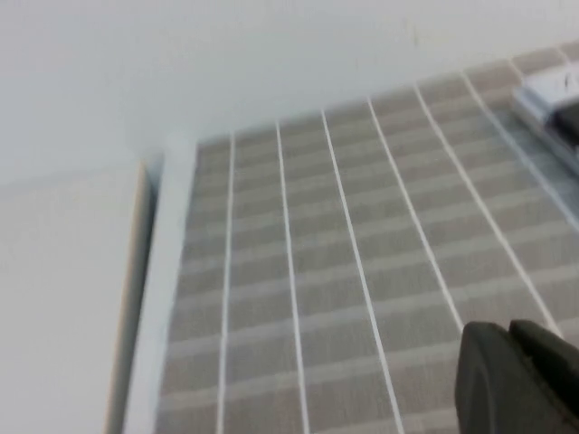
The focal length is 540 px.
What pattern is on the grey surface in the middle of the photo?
Pale crossing lines
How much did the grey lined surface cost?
I can't tell what it cost from a photo.
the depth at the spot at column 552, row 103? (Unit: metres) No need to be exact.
0.48 m
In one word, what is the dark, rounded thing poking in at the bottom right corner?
Gripper
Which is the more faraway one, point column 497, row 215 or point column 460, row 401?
Point column 497, row 215
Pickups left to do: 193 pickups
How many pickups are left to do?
There are 193 pickups left to do.
